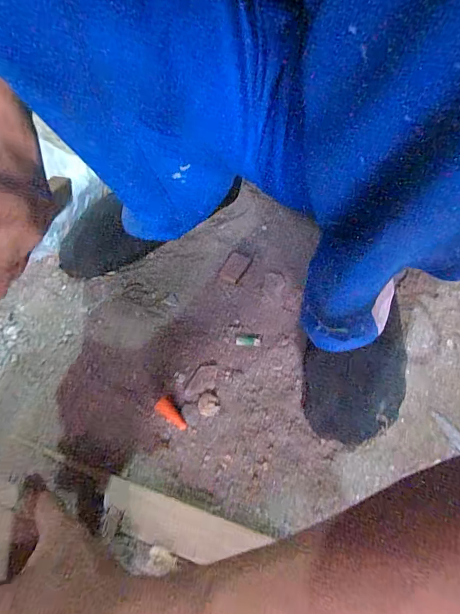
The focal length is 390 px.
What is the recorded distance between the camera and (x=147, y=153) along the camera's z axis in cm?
36.3

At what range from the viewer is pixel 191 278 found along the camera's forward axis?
1.537ft

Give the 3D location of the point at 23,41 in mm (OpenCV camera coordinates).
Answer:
(-133, -172, 255)

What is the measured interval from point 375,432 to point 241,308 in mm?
187

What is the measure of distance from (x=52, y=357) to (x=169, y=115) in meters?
0.268

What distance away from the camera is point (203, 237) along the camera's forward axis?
0.507m

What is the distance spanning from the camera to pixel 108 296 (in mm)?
459

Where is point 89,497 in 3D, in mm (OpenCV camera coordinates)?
(-123, 166, 345)

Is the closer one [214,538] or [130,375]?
[214,538]

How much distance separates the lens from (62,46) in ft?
0.891

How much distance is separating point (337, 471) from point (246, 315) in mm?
183

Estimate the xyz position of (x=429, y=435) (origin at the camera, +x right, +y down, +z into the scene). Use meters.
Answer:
(0.196, 0.126, 0.387)

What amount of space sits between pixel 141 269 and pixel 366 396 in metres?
0.290

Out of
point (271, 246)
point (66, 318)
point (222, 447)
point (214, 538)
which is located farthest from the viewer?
point (271, 246)

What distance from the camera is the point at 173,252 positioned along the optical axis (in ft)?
1.606

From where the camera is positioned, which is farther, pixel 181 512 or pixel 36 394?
pixel 36 394

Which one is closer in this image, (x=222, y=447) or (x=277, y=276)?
(x=222, y=447)

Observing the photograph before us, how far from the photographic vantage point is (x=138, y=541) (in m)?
0.329

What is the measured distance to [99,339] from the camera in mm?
431

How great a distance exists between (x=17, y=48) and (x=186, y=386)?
302 mm

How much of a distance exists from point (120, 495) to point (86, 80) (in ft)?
1.113

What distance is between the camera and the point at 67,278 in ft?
1.541

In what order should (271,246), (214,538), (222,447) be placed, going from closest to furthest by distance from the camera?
(214,538) < (222,447) < (271,246)
